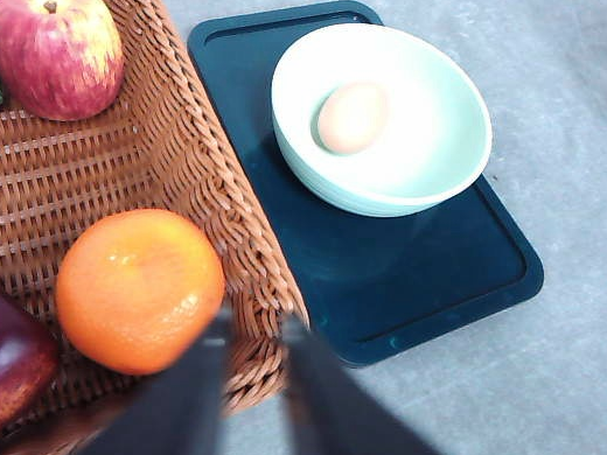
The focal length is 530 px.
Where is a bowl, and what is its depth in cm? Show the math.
Position in the image: (430, 151)
Edge pixels: (273, 120), (489, 120)
Span in pixels = 489 - 273 = 216 px
Actual span ~ 13.7 cm
Distance = focal length * actual span / span in pixels = 530 * 13.7 / 216 = 33.6 cm
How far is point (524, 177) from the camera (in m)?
0.40
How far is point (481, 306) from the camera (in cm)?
33.0
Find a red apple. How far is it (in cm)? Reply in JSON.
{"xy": [56, 51], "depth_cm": 27.8}
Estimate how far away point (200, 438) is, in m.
0.08
